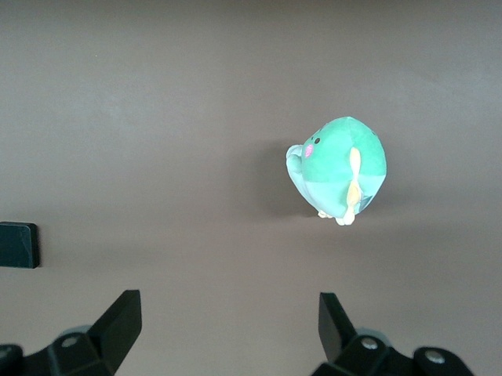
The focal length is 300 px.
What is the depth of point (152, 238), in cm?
55.5
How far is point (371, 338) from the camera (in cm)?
11.0
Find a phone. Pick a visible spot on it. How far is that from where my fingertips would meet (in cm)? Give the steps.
Where the fingertips would meet: pixel (232, 299), depth ≈ 16.4 cm
Phone: pixel (18, 244), depth ≈ 54.8 cm
Forward = object depth - fingertip depth = 54.8 - 16.4 = 38.4 cm
Right of the fingertips ≈ -41.7 cm
Down from the fingertips ≈ 4.2 cm
Distance = sqrt(forward^2 + right^2 + down^2) = sqrt(38.4^2 + (-41.7)^2 + 4.2^2) = 56.8 cm
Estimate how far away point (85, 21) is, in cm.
50.4
